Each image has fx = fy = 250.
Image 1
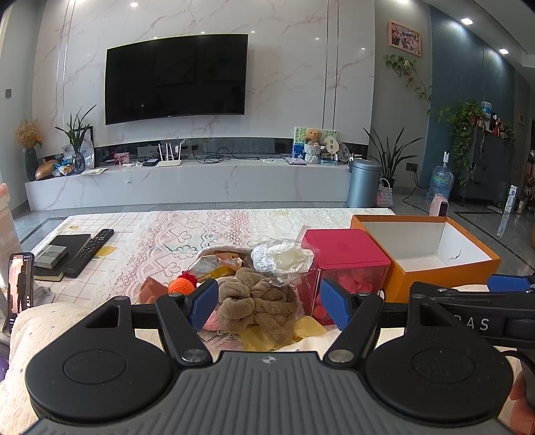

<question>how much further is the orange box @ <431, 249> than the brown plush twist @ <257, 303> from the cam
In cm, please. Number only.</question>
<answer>23.7</answer>
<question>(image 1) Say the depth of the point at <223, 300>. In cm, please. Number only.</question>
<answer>30.6</answer>
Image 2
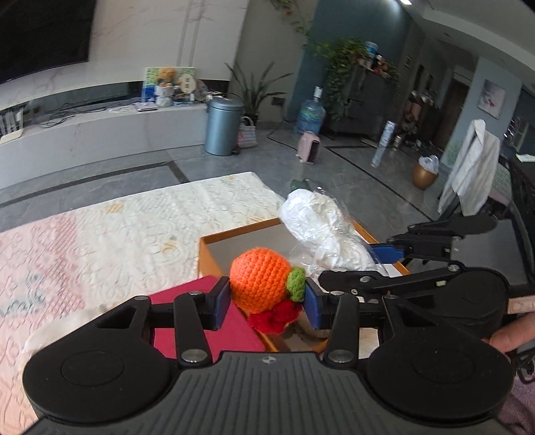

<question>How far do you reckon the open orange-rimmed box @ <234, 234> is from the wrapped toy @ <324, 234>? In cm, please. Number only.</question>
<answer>19.3</answer>
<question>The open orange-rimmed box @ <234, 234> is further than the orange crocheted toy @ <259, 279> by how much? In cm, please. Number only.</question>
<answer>22.5</answer>
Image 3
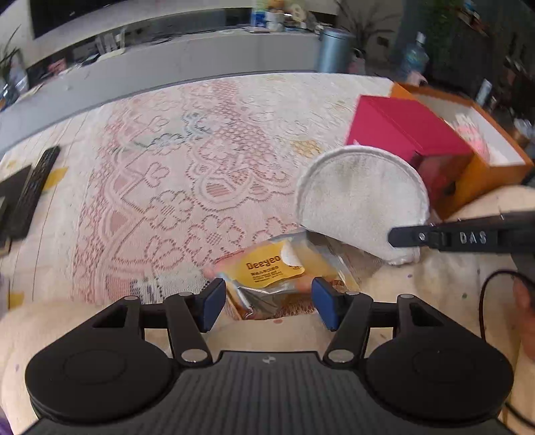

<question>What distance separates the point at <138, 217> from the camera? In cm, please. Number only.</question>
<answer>26.7</answer>
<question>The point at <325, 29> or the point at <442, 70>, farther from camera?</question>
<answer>point at <442, 70></answer>
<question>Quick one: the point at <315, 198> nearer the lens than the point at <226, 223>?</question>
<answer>yes</answer>
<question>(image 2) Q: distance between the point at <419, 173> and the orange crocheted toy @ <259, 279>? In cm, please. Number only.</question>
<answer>254.8</answer>
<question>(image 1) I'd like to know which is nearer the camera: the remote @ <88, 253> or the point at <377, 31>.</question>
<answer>remote @ <88, 253></answer>
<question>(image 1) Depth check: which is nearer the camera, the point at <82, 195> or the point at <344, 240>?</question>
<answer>point at <344, 240></answer>
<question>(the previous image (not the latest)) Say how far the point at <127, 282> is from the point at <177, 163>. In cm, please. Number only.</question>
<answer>132.8</answer>
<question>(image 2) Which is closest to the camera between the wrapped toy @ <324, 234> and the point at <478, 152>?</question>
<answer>wrapped toy @ <324, 234></answer>
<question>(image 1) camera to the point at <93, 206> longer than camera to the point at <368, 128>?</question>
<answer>no</answer>
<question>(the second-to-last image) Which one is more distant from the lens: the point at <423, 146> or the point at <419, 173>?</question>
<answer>point at <423, 146></answer>
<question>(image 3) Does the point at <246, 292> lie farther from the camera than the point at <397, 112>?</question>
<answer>no</answer>
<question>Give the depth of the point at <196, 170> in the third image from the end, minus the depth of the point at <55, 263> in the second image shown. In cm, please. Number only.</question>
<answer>146.3</answer>
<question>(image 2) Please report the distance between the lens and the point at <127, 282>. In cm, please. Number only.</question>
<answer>35.9</answer>
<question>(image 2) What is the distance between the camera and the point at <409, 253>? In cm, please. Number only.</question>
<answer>18.0</answer>
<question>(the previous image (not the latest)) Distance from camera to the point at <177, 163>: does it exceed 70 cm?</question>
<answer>yes</answer>
